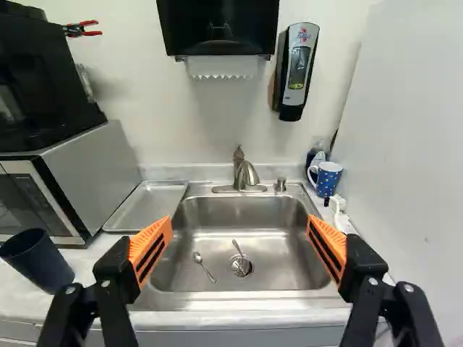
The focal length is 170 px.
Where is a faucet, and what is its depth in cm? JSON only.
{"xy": [247, 181], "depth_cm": 52.9}
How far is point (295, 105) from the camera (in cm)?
59.8
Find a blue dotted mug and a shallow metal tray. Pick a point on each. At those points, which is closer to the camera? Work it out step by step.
Blue dotted mug: at (328, 170), depth ≈ 63.7 cm
Shallow metal tray: at (155, 199), depth ≈ 72.0 cm
Compare the depths: 63.7 < 72.0
Closer to the camera: blue dotted mug
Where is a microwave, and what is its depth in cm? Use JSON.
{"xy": [63, 189], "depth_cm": 42.3}
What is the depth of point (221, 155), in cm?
79.4
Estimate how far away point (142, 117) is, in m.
0.699
